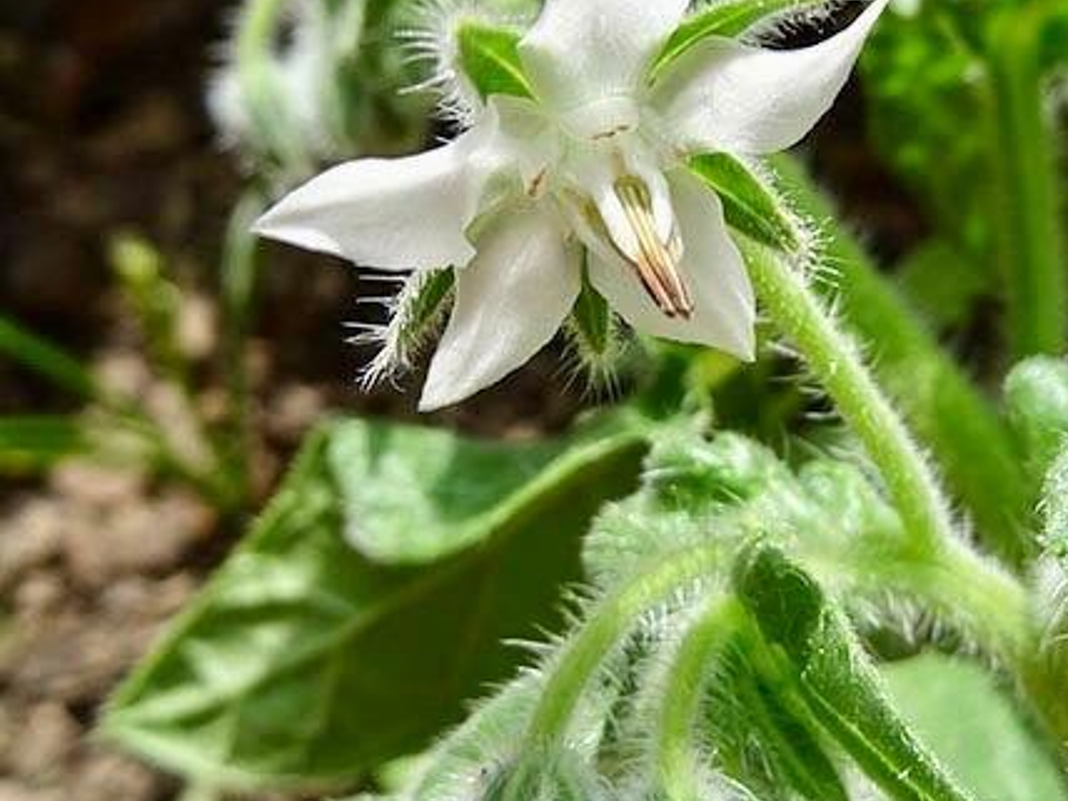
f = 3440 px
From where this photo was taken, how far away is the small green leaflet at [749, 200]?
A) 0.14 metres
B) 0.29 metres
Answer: A
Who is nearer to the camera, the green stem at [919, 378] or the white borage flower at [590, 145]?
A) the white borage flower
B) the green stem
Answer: A
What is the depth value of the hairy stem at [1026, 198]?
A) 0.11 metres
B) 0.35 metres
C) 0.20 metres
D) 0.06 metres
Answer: C
